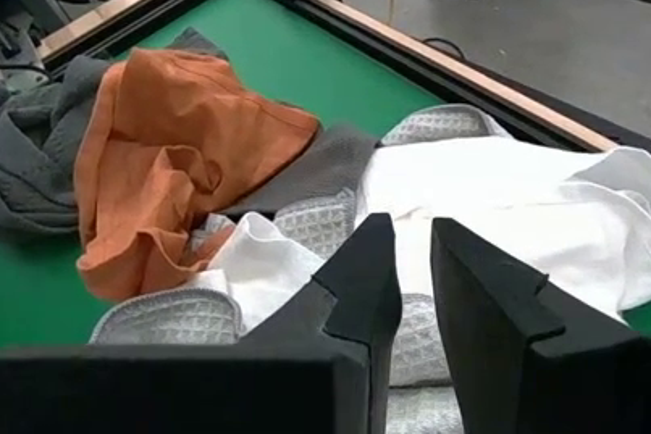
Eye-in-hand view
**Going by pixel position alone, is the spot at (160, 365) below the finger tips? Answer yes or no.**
Yes.

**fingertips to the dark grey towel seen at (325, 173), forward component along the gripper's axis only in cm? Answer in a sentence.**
That'd be 24.6 cm.

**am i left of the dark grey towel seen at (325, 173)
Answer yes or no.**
No.

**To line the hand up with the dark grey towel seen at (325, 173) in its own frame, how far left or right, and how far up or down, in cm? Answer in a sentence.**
Move the gripper 3.7 cm left and 9.0 cm down.

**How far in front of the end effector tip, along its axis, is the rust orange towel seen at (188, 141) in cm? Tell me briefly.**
Roughly 28.4 cm.

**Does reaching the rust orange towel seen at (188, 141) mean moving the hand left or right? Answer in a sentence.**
That's left.

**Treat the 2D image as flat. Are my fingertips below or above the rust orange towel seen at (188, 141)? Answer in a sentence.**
The fingertips appear below the rust orange towel seen at (188, 141) in the 2D image.

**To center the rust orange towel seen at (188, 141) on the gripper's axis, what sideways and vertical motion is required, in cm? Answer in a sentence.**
Move 14.5 cm left and 8.0 cm down.

